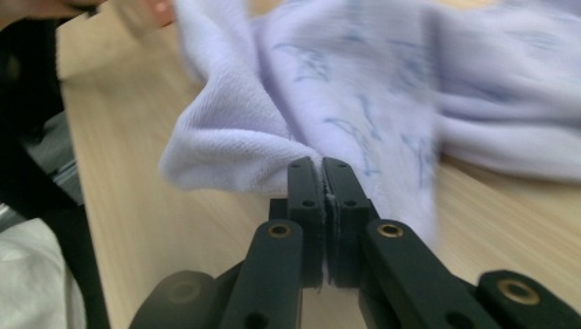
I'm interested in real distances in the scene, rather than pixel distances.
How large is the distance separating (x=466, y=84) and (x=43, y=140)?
6.126 feet

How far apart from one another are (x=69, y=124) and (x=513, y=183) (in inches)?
15.40

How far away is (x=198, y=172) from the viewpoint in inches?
5.81

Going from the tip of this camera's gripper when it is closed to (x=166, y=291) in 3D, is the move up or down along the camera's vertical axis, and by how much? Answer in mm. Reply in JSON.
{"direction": "down", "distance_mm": 17}

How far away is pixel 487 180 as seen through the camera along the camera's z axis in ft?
0.561

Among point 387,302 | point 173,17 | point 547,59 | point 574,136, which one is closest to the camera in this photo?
point 387,302

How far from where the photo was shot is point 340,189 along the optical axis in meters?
0.086

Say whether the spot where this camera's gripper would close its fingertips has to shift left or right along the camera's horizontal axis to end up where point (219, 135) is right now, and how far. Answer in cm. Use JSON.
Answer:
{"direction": "left", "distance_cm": 3.8}

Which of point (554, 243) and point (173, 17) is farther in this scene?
point (173, 17)

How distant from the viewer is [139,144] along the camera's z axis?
26.2cm

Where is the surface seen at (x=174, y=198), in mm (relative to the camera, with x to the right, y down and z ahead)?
(-84, 25, 217)

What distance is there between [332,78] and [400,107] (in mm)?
47

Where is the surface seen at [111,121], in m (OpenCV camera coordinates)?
(-0.177, -0.043, 0.295)

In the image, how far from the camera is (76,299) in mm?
243

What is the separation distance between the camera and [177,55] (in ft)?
1.102

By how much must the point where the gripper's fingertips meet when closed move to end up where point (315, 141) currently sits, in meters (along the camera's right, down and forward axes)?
(0.004, -0.017, 0.033)

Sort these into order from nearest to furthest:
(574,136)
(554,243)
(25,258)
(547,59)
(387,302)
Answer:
(387,302), (554,243), (574,136), (547,59), (25,258)

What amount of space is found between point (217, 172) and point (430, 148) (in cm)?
12.6

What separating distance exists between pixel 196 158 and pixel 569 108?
0.204 metres

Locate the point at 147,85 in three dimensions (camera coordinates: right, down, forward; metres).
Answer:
(-0.152, -0.083, 0.315)

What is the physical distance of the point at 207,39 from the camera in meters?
0.155

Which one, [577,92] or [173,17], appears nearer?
[577,92]

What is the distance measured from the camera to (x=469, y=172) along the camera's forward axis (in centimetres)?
17.6

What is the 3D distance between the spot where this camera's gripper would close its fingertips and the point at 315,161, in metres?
0.010

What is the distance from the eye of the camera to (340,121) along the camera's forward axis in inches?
5.96

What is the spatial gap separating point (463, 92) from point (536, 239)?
0.316 feet

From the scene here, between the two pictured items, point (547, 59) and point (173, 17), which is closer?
point (547, 59)
